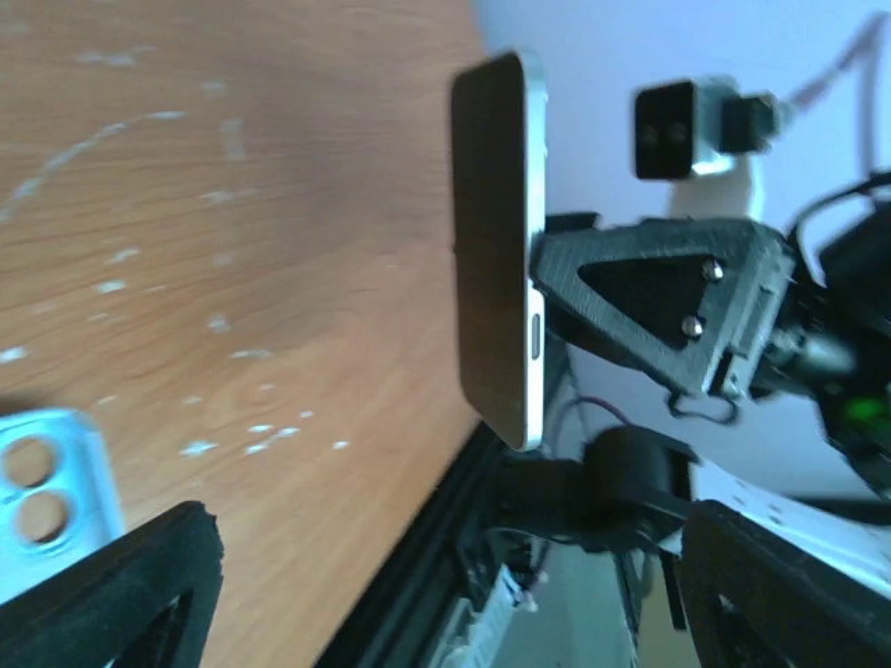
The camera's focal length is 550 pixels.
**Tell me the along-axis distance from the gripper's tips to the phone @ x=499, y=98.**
5.4 inches

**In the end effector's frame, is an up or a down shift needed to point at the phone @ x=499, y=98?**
up

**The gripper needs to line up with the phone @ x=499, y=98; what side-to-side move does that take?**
0.7 inches to the right

